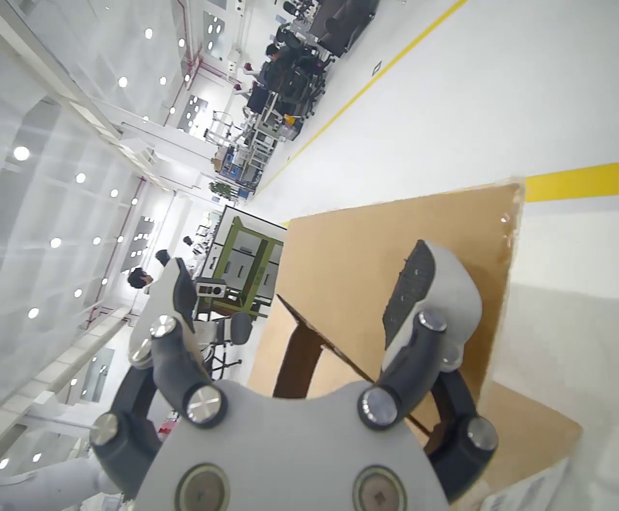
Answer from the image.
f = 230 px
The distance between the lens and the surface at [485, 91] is 990 millimetres.
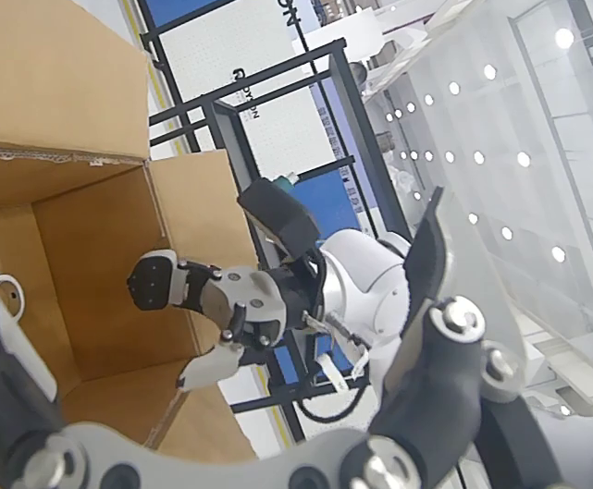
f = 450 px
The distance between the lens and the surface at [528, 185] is 5729 millimetres.
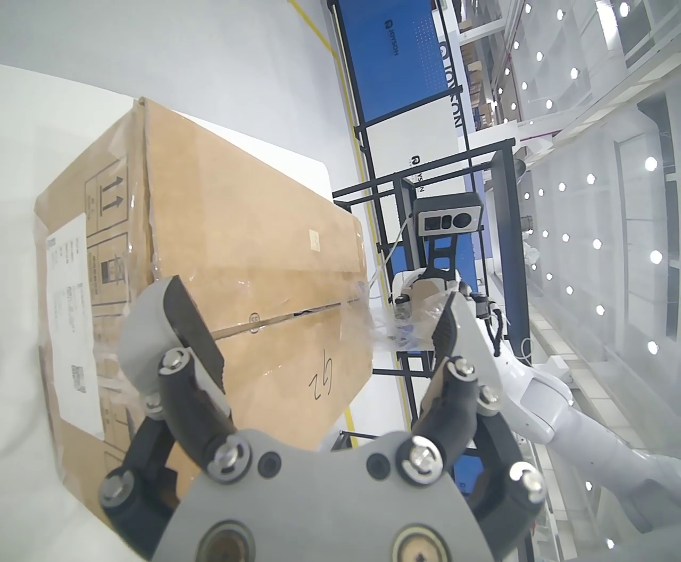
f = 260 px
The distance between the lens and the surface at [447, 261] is 336 millimetres.
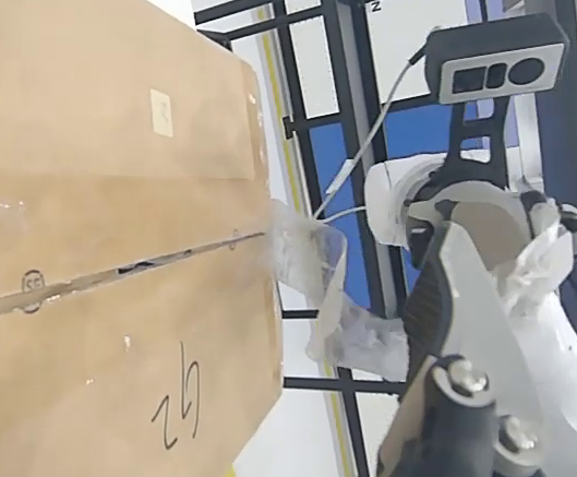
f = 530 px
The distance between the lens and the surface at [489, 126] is 340 millimetres.
